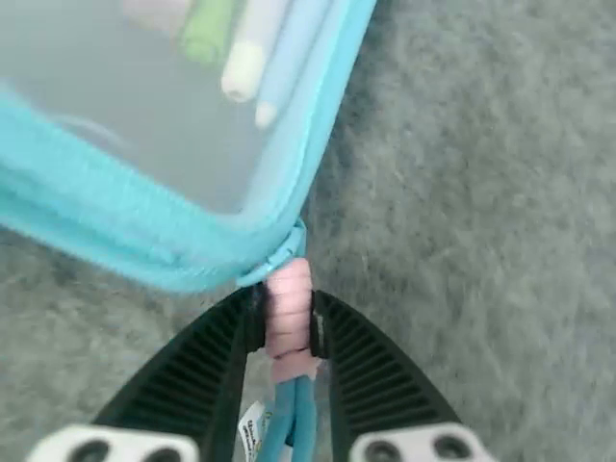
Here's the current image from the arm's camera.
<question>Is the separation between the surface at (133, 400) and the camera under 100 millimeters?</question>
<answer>Yep</answer>
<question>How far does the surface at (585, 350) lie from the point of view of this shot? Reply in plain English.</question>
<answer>Depth: 211 millimeters.</answer>
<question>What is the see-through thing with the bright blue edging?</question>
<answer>A clear pouch</answer>
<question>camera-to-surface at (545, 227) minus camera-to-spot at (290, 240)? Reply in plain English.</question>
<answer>Roughly 90 millimeters farther from the camera.</answer>
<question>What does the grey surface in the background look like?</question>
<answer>Mottled, with lighter and darker grey patches</answer>
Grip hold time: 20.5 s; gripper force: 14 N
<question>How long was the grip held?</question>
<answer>20.5 s</answer>
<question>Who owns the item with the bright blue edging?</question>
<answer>The photo can't tell me who owns it.</answer>
